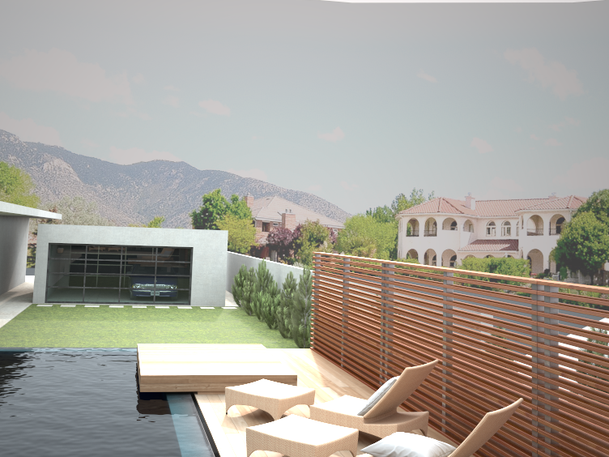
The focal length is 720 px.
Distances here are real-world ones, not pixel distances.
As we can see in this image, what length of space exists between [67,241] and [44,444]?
19.4 metres

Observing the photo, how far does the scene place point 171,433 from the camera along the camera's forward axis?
24.5 ft

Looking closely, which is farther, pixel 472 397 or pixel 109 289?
pixel 109 289

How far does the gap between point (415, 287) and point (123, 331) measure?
12.2 m

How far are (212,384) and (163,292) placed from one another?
1746cm

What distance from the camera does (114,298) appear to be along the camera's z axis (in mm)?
25801

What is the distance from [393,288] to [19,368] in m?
5.48

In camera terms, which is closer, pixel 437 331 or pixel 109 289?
pixel 437 331

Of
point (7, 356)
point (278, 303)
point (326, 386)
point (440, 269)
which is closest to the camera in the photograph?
point (440, 269)

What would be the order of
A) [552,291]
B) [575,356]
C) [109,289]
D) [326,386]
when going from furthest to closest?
[109,289]
[326,386]
[552,291]
[575,356]

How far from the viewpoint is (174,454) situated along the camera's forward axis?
22.3ft

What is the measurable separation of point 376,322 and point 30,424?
4653 millimetres

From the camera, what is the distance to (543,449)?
20.3ft

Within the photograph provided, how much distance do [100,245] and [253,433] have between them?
66.5 ft

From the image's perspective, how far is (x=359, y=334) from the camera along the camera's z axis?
10760mm

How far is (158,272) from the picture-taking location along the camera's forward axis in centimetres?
2618

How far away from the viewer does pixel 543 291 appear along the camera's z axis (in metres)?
6.15

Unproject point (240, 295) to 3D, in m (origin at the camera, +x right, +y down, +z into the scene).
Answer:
(-2.25, 2.33, 25.42)

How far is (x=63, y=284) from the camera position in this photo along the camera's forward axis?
25.4m

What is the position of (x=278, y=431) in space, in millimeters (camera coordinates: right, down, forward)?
(-238, 1827, 6685)

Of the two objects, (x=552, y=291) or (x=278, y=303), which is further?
(x=278, y=303)

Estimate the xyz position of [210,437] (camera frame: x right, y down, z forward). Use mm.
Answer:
(-1495, 3276, 11561)

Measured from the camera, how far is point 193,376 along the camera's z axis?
361 inches
